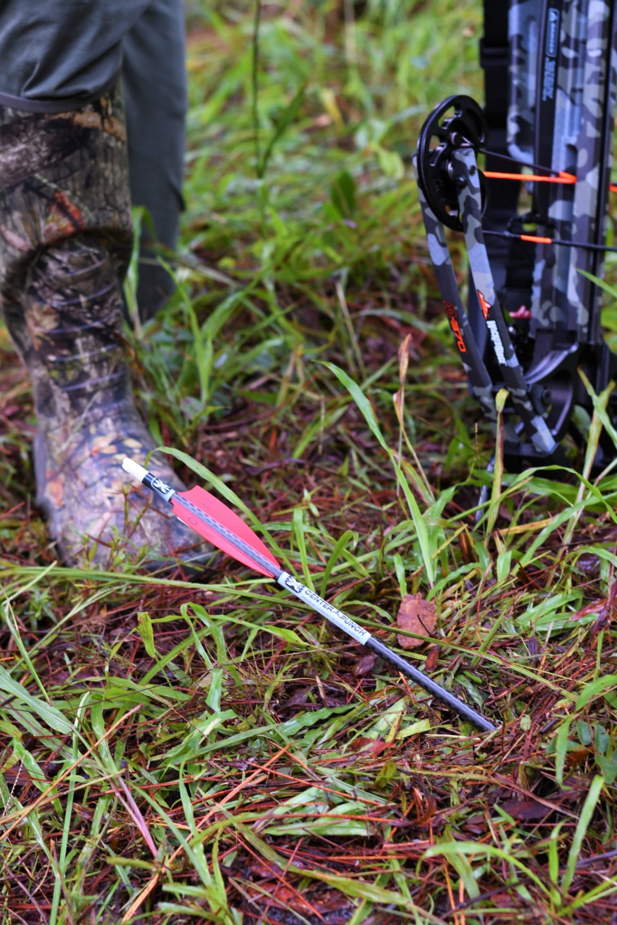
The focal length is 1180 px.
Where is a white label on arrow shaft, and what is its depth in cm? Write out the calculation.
Pixel: (324, 608)
Edge pixels: (278, 575), (367, 640)
Size in pixels = √((367 - 278)² + (640 - 575)²) = 110 px
Real size ≈ 8.5 cm
Depth = focal length · real size / size in pixels = 1180 · 8.5 / 110 = 91.2 cm
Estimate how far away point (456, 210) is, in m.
1.002
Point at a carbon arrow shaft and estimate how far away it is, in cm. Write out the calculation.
Pixel: (311, 597)
Edge pixels: (125, 459), (494, 731)
Size in pixels = √((494 - 125)² + (731 - 459)²) = 458 px
Real size ≈ 35.6 cm
Depth = focal length · real size / size in pixels = 1180 · 35.6 / 458 = 91.7 cm
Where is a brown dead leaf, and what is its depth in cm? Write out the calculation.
Pixel: (416, 619)
Edge pixels: (411, 647), (419, 594)
Size in pixels = √((419 - 411)² + (647 - 594)²) = 54 px
Real size ≈ 4.5 cm
Depth = focal length · real size / size in pixels = 1180 · 4.5 / 54 = 98.3 cm
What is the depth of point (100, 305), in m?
1.183
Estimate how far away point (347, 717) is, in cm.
91.5
